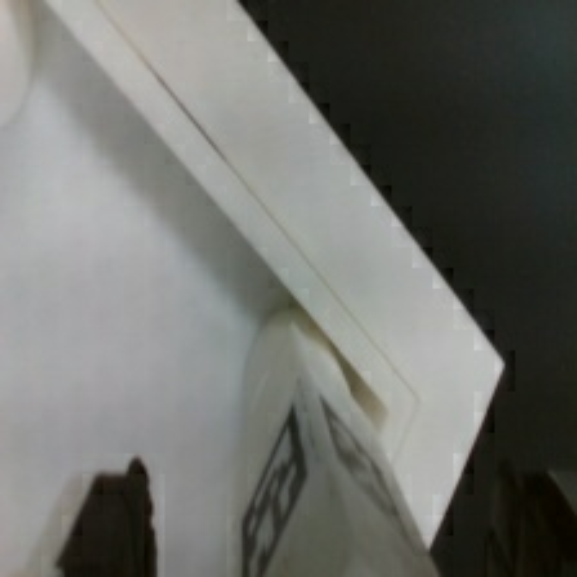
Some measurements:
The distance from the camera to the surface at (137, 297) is 13.4 cm.
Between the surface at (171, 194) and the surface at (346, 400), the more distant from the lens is the surface at (171, 194).
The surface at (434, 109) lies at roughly 14.1 cm from the camera.
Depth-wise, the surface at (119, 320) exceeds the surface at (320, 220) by 2.3 cm.
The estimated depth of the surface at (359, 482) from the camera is 7.5 cm.
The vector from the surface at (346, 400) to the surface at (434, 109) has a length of 7.1 cm.
